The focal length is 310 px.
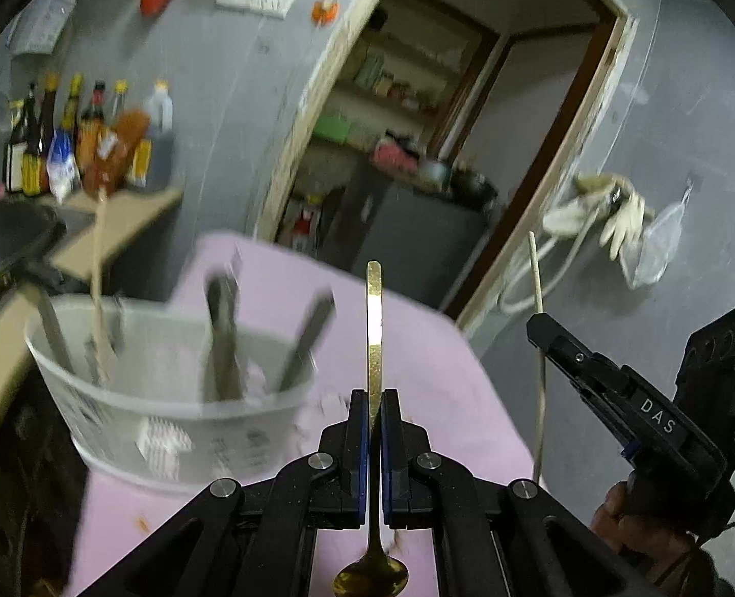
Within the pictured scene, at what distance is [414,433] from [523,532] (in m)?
0.048

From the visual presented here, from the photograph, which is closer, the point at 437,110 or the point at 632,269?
the point at 632,269

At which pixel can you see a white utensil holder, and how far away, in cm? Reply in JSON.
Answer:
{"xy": [164, 409], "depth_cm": 12.2}

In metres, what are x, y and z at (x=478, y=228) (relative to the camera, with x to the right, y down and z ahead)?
(0.478, -0.308, 1.272)

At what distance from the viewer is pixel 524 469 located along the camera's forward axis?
328mm

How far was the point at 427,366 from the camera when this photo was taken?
44.2 centimetres

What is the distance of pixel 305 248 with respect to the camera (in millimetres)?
1749

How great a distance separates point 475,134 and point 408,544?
1.894 metres

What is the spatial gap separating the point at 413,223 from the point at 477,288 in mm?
364

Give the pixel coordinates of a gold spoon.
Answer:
(373, 343)

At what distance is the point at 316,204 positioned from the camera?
180.9 centimetres

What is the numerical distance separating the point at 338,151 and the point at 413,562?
2029 millimetres

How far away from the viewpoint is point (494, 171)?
4.302 ft

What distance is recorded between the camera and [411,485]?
2.69 inches

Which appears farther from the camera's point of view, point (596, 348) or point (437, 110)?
point (437, 110)

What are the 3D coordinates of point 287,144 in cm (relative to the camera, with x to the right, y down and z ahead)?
(-18.3, -35.6, 64.1)

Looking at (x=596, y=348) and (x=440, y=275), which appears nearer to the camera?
(x=596, y=348)

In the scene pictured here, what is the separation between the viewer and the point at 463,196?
125.4 centimetres

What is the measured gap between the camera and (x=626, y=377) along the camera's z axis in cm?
10.3
